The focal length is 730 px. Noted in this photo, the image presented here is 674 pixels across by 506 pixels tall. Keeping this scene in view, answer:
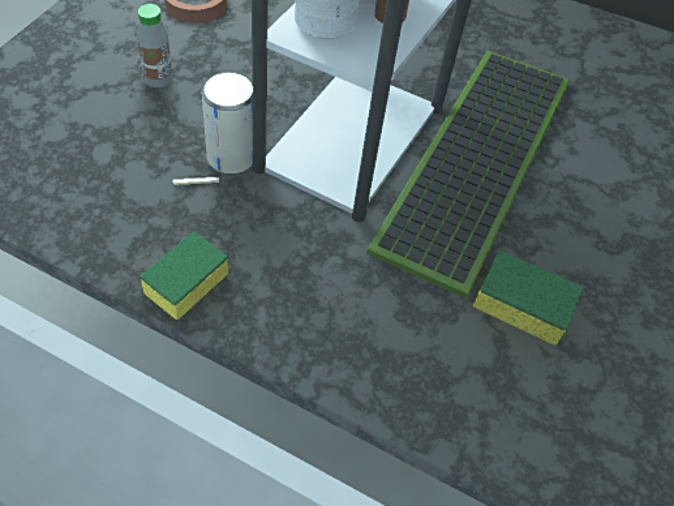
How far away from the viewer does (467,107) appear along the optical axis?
1.053m

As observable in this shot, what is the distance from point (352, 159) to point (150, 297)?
0.330 m

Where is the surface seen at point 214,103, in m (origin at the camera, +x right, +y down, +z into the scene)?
(-0.147, -0.179, 0.866)

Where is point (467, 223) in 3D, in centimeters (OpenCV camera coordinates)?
(16.1, -3.7, 92.6)

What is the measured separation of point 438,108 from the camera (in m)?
1.055

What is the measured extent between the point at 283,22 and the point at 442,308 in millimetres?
375

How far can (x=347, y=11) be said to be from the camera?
2.558 feet

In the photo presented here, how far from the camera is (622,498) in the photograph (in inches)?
29.80

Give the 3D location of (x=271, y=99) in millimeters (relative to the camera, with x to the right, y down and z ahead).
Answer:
(-94, -222, 1053)

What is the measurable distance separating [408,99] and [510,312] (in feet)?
1.215

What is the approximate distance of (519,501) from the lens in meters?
0.745

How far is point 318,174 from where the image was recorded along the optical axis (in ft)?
3.160

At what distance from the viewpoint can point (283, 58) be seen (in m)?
1.109

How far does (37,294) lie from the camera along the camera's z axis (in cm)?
168.7

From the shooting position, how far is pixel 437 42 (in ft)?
3.802
